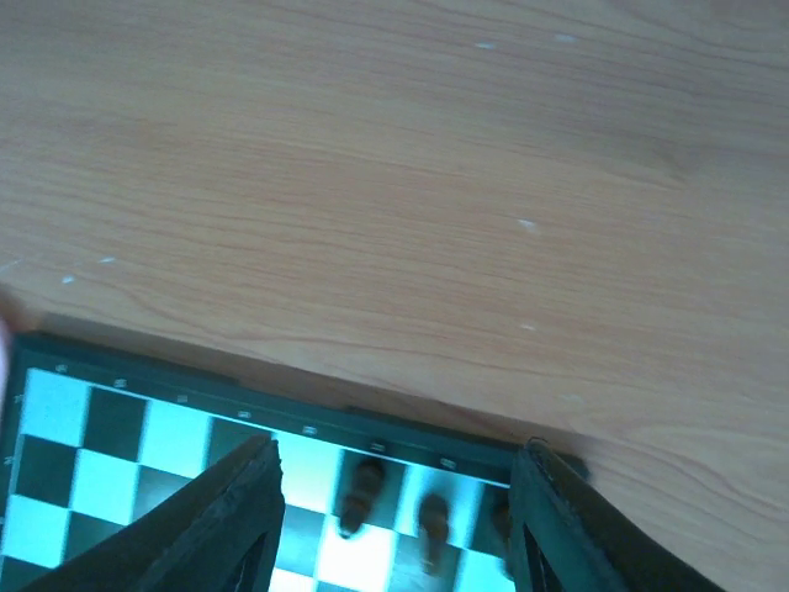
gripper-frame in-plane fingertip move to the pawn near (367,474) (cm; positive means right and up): -1.4, -8.8
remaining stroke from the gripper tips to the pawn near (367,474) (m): 0.083
